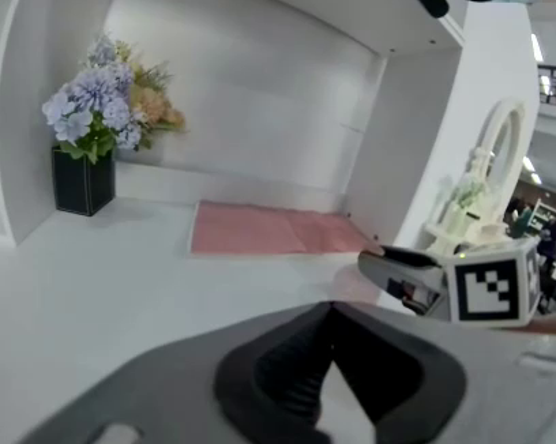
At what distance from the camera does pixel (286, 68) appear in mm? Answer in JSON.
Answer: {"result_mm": 489}
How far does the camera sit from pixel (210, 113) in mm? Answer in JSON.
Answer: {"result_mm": 502}
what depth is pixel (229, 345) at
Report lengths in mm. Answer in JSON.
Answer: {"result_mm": 75}
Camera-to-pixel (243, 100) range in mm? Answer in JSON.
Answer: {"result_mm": 507}
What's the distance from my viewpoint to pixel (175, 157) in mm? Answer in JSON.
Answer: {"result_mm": 529}
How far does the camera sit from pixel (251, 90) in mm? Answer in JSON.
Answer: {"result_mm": 500}
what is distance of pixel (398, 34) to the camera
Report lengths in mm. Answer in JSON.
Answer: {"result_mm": 396}
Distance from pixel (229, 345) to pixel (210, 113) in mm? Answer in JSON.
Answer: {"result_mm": 564}
